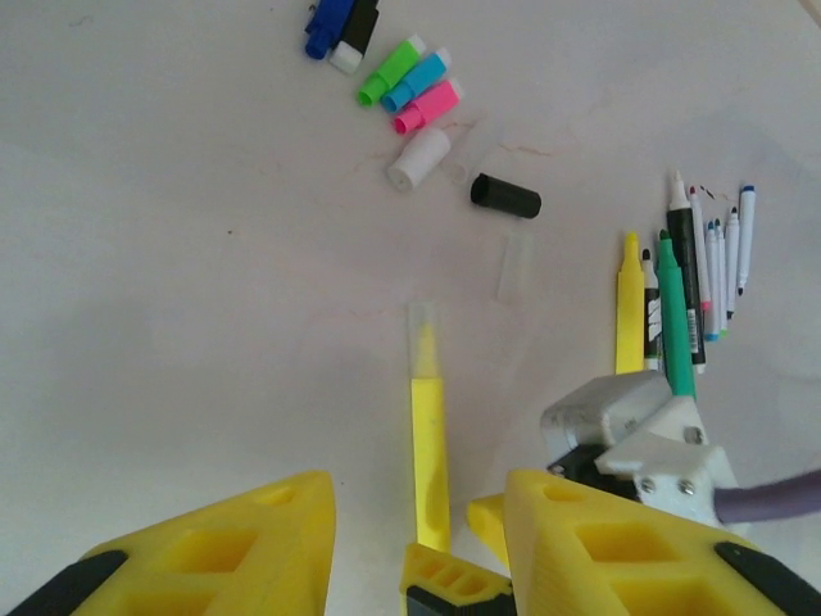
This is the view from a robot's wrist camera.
**Question:** Which way, left or right in the camera view, would the white marker located at [748, 193] need to slide to close the horizontal gap with the green marker located at [408, 51]?
**Answer:** left

**Question:** If this were one lens of a stereo pair, which would show the larger disparity between left and right images: the white marker located at [748, 193] or the green marker located at [408, 51]?
**Answer:** the green marker

**Question:** If the box drawn around the green marker located at [408, 51] is expanded until it covers the white marker located at [748, 193] too, which vertical edge of the box stays where it was, the left or right one?
**Answer:** left

